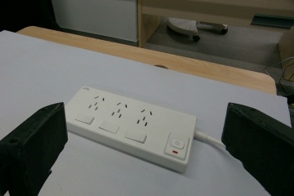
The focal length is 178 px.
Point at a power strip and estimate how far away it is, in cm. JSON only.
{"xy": [131, 124], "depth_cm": 27.2}
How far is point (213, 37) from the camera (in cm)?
177.3
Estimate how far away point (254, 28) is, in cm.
119.9
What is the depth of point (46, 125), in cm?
7.4
